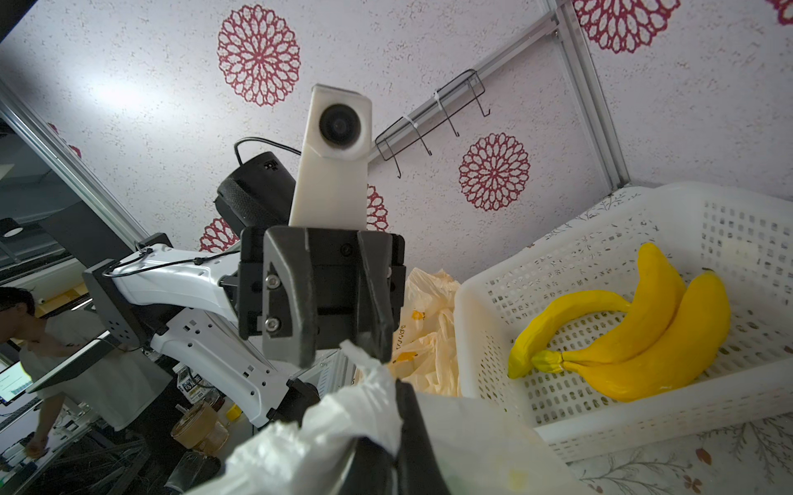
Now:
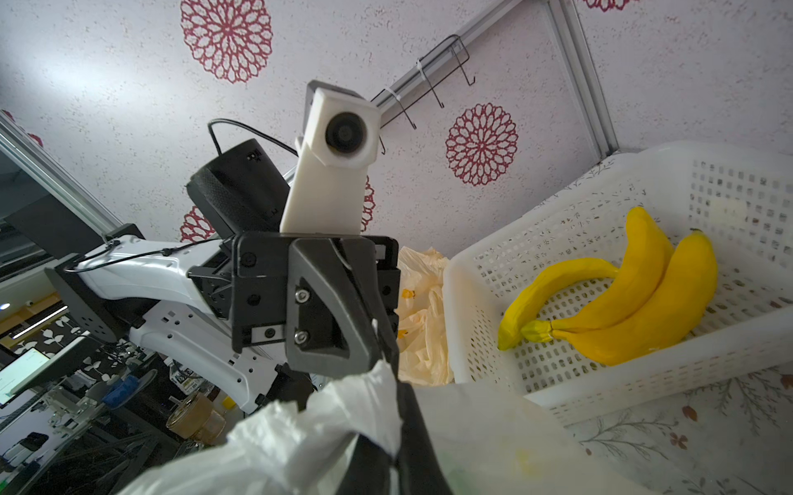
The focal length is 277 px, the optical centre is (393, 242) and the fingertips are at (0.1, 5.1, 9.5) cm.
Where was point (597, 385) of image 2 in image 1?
[609, 421]
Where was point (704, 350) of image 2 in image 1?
[717, 392]
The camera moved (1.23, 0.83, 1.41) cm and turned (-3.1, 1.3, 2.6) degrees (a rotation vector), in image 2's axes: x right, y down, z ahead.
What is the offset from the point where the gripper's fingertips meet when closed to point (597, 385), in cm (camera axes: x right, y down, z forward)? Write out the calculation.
Match in image 1: (609, 421)
Lens distortion: small
Without the rotation = (609, 421) rotated by (3.1, -1.3, -2.6) degrees = (600, 388)
Disparity in x = 600 − 597 = 3 px, too small to triangulate
Depth ≈ 21.7 cm
Right of the camera ≈ 16.1 cm
Down from the camera ≈ 10.5 cm
From the fingertips = (right, down, depth) − fingertips = (16.1, 10.5, 21.7) − (0.1, 5.1, 9.5) = (16.0, 5.4, 12.2) cm
Between the fingers? no
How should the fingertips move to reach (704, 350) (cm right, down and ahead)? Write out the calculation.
Match in image 1: (717, 392)
Lens distortion: small
Without the rotation = (717, 392) rotated by (3.1, -1.3, -2.6) degrees = (700, 356)
Disparity in y = 356 − 350 = 6 px, too small to triangulate
Depth ≈ 19.2 cm
Right of the camera ≈ 21.6 cm
Down from the camera ≈ 7.0 cm
From the fingertips = (right, down, depth) − fingertips = (21.6, 7.0, 19.2) − (0.1, 5.1, 9.5) = (21.5, 1.9, 9.7) cm
Between the fingers? no
